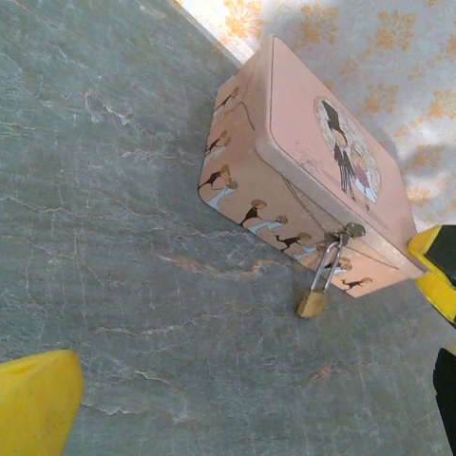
For the next grasp on the padlock at (312, 303), shift left or shift right?
Answer: right
how far do I still have to push forward to be even with the padlock at (312, 303)
Answer: roughly 0.206m
